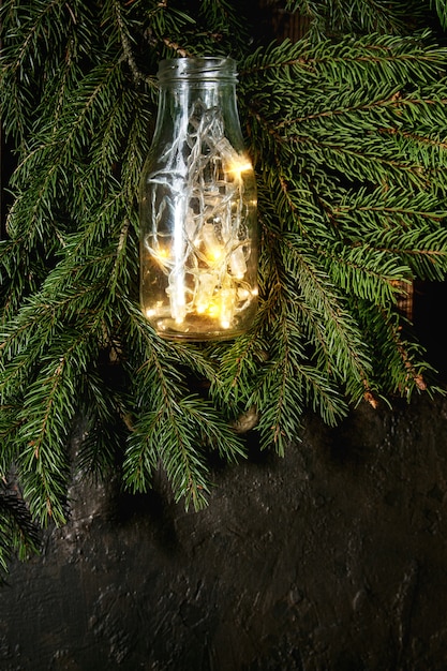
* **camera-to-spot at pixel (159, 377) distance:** 824 mm
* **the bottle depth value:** 757 mm
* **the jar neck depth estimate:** 753 mm
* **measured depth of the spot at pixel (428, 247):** 756 mm
